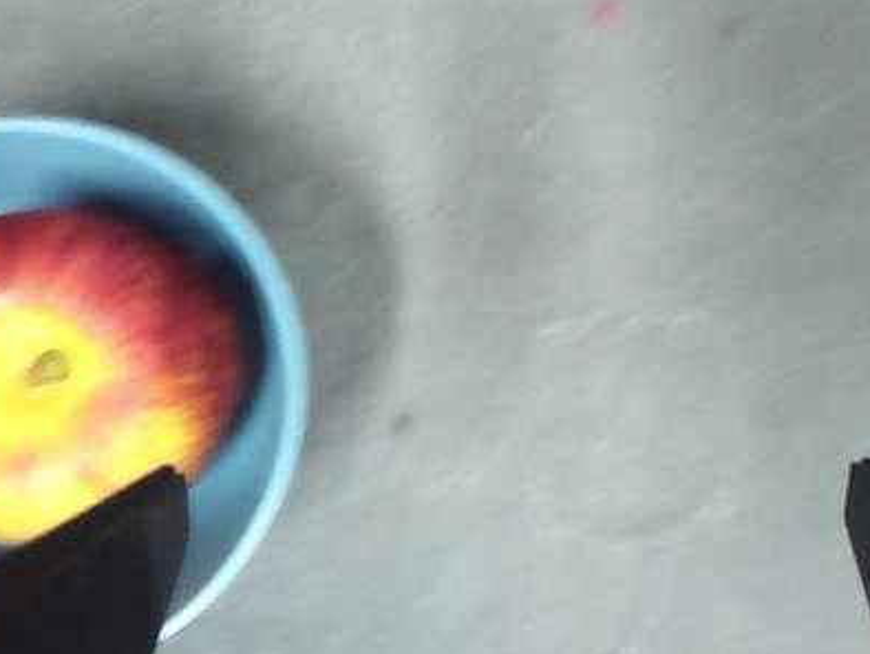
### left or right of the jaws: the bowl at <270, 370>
Left.

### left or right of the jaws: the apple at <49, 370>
Left.

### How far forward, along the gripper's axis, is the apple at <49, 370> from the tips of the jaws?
0.077 metres.

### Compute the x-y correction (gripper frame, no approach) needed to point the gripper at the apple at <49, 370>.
Left 0.096 metres, then down 0.023 metres.

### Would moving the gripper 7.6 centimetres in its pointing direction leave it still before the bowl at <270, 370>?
Yes.

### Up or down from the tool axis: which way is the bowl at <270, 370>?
Down.

